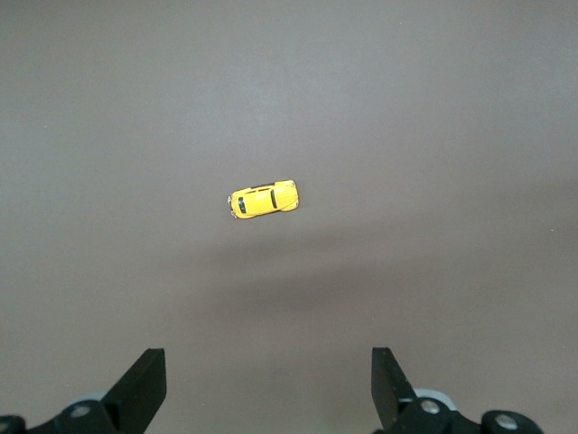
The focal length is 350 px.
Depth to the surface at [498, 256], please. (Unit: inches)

Around 23.5 in.

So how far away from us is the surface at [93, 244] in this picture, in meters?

The depth is 0.573 m.

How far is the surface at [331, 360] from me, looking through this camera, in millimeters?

It's about 625 mm away.

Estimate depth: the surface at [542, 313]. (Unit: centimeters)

Estimated at 62.0 cm.

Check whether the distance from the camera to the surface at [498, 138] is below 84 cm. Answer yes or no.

Yes

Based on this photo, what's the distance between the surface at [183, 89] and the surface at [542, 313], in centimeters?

My estimate is 71.9 cm.

